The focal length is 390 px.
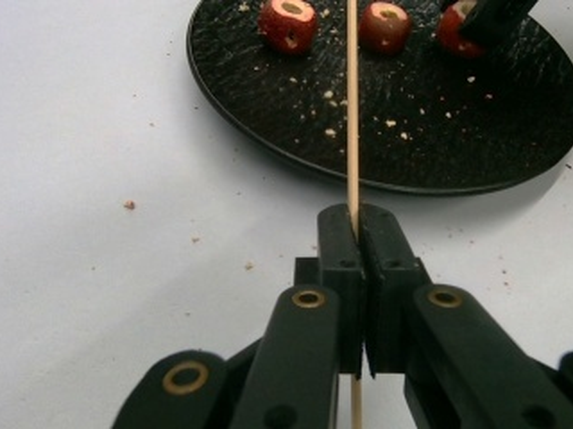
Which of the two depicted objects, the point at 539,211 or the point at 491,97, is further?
the point at 491,97

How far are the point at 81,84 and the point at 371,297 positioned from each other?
19.2 centimetres

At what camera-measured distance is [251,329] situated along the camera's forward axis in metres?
0.14

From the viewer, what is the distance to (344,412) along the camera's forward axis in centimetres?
12.2

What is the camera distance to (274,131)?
0.536ft

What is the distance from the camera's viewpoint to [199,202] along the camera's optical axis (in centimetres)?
16.5

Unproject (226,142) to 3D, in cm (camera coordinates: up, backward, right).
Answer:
(3.4, -18.6, -2.8)

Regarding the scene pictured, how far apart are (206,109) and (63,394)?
13.5cm

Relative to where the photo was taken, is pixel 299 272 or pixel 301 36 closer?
pixel 299 272

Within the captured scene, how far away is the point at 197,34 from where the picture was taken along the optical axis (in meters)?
0.20

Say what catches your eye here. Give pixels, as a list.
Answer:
- wooden skewer (353, 108)

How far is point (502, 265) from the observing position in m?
0.15

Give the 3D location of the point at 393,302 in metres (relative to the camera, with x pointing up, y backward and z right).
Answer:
(-0.017, -0.075, 0.021)

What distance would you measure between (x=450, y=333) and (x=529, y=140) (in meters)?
0.15

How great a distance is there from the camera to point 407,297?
0.237 ft

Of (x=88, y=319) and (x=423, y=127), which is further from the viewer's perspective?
(x=423, y=127)

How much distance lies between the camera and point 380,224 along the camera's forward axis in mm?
93

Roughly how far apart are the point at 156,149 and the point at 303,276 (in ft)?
0.39
